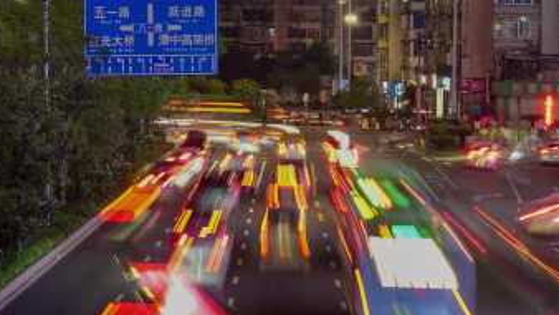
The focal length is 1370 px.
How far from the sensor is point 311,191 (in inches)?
2441

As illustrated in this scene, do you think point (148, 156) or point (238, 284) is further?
point (148, 156)

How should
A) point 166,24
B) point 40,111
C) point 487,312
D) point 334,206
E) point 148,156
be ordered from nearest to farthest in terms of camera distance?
point 487,312
point 40,111
point 166,24
point 334,206
point 148,156

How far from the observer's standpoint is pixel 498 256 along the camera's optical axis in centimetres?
4208

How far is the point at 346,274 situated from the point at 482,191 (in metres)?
25.3

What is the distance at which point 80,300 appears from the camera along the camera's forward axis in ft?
109

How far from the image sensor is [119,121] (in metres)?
53.6

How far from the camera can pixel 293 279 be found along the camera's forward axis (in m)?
36.6

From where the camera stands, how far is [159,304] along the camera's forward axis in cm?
3260

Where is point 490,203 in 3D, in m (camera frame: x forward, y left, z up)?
(57.19, -8.68, -1.88)

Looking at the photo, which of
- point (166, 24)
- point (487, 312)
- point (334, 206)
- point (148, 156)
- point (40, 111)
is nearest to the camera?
point (487, 312)

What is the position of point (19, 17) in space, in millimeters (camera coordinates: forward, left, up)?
(54011, 10324, 5550)

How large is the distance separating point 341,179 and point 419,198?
9.34 meters

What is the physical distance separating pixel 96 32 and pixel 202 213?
9822mm

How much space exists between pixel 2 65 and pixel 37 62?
6479 millimetres

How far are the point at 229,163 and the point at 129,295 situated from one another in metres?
44.7

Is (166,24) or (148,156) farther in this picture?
(148,156)

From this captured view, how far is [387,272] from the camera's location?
124 feet

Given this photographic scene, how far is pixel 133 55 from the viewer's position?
4690 centimetres

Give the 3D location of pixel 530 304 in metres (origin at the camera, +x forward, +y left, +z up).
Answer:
(33.20, -5.99, -3.51)

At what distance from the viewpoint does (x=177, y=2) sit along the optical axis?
46654 mm

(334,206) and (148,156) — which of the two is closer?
(334,206)

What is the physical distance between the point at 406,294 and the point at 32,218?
43.4 feet
